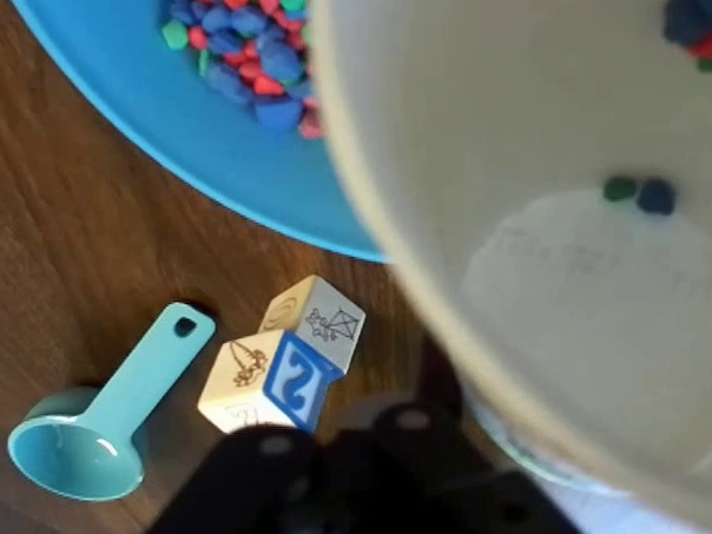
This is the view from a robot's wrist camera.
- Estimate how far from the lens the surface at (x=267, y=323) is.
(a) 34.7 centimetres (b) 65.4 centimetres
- (a) 34.7 centimetres
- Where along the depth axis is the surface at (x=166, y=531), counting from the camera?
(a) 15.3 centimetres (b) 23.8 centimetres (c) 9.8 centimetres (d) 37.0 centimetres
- (c) 9.8 centimetres
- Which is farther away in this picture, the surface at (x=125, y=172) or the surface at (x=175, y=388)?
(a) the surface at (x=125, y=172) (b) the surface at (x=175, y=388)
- (b) the surface at (x=175, y=388)
